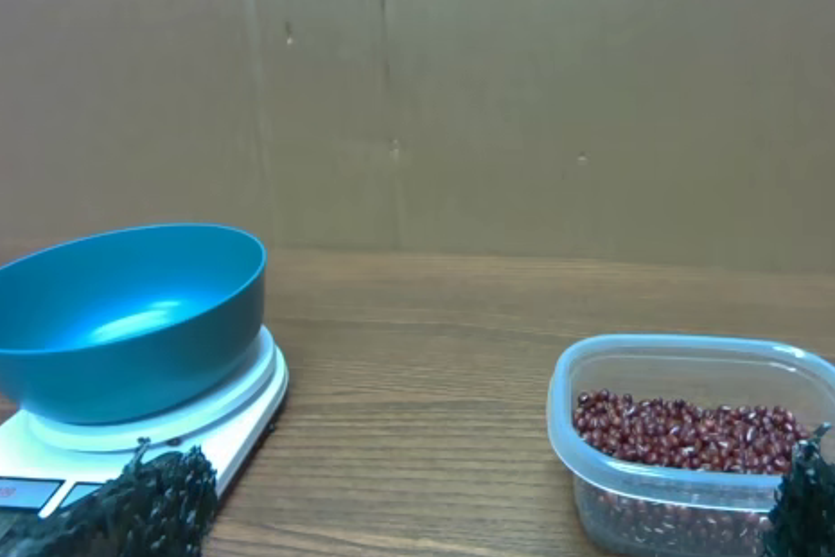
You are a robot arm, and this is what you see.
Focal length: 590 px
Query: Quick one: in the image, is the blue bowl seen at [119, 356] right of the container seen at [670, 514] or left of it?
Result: left
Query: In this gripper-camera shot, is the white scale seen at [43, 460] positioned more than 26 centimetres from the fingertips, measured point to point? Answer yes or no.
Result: yes
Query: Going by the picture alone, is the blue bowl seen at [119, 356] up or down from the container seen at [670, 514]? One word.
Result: up
